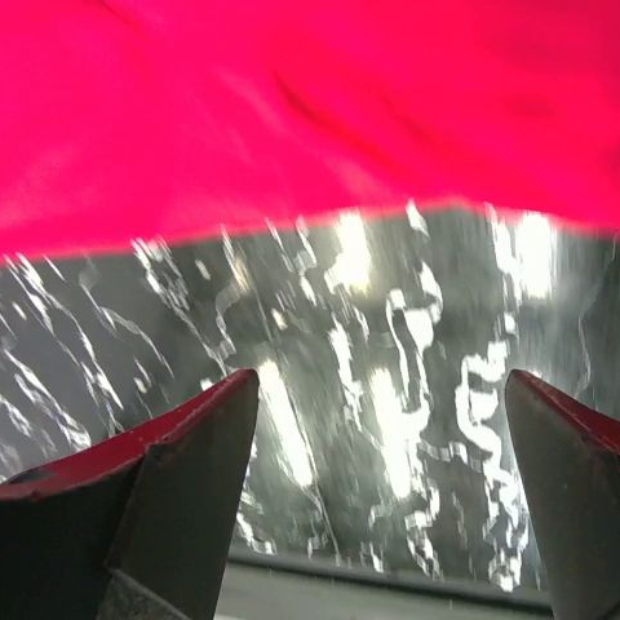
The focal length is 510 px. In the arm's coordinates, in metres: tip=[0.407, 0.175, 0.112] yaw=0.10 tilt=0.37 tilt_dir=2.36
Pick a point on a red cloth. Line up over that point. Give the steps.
Red cloth: at (176, 119)
Where the gripper would land: (435, 236)
Offset right in the picture: about -0.113 m
Offset up in the picture: about 0.050 m
Picture right, in the arm's axes = (cos(yaw), sin(yaw)) = (cos(0.10), sin(0.10)) = (0.995, 0.100)
Picture up, in the arm's axes = (-sin(yaw), cos(yaw)) = (-0.100, 0.995)
Move = offset right * picture right + offset up * picture up = -0.113 * (0.995, 0.100) + 0.050 * (-0.100, 0.995) = (-0.117, 0.038) m
Target = tip + move = (0.407, 0.175) + (-0.117, 0.038) = (0.290, 0.213) m
Distance to move = sqrt((-0.117)^2 + 0.038^2) = 0.123 m
Already lined up (within 0.02 m)? 0.123 >= 0.02, so no
